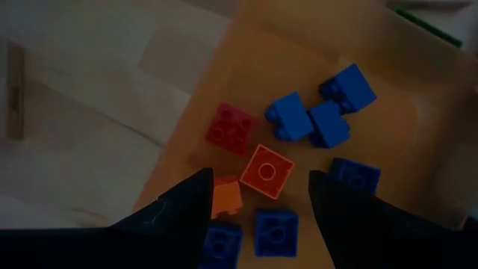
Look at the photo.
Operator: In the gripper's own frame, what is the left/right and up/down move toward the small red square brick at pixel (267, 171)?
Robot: Move the gripper 9 millimeters right and 36 millimeters down.
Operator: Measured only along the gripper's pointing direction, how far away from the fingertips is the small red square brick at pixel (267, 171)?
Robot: About 69 millimeters, forward only.
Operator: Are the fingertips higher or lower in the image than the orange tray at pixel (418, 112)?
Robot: In the image, the fingertips appear lower than the orange tray at pixel (418, 112).
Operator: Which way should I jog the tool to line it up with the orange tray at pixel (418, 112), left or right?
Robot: Right!
